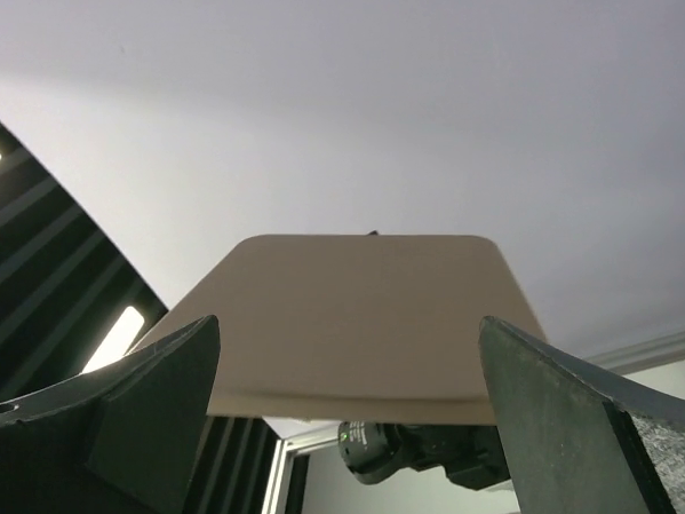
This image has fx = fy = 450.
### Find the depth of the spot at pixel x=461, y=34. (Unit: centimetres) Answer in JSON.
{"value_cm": 50.3}

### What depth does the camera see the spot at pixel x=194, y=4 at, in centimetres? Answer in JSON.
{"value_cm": 49.6}

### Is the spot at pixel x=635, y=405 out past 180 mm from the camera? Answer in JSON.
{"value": false}

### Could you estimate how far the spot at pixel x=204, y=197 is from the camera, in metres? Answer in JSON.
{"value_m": 0.624}

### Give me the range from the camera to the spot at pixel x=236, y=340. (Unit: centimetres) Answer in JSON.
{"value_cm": 21.7}

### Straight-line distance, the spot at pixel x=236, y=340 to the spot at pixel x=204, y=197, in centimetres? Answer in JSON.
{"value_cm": 44.7}

